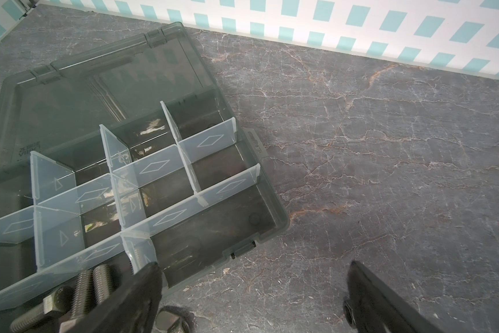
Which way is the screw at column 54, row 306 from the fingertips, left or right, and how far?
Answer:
For the fingers to line up with the screw at column 54, row 306, the hand should shift 19.2 centimeters to the left.
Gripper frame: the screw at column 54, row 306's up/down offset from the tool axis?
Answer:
In the end effector frame, the vertical misalignment between the approach axis and the screw at column 54, row 306 is 11.2 centimeters down.
